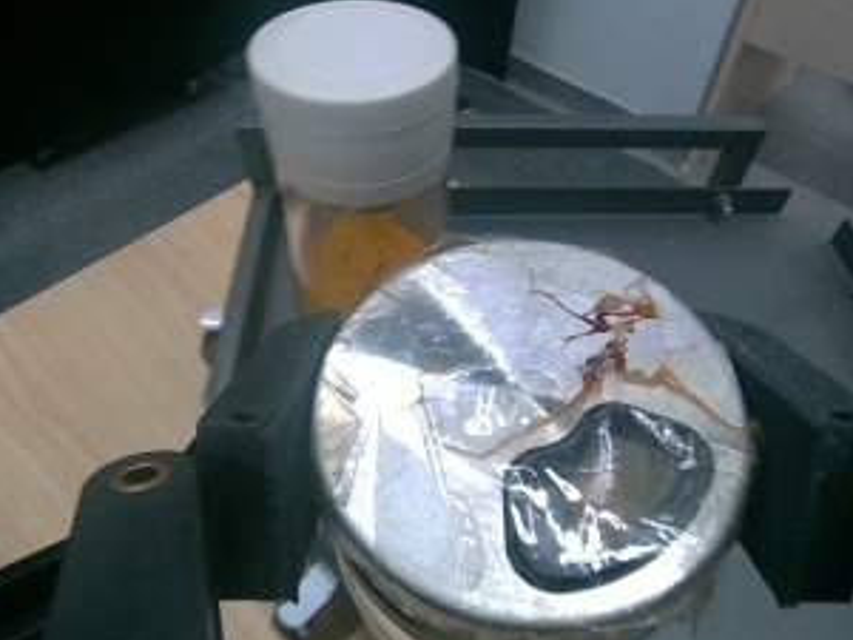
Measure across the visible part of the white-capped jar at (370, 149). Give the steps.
Real size ≈ 4.8 cm
Endpoints: (276, 169), (451, 132)
Apparent size = √((451 − 276)² + (169 − 132)²) = 179 px
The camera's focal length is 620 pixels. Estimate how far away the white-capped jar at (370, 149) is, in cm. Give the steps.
Distance from the camera = focal length × real size / apparent size = 620 × 4.8 / 179 = 16.6 cm
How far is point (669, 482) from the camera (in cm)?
7.3
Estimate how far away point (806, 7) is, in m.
1.421
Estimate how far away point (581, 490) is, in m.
0.072
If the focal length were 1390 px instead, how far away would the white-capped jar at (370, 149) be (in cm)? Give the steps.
Distance from the camera = focal length × real size / apparent size = 1390 × 4.8 / 179 = 37.3 cm
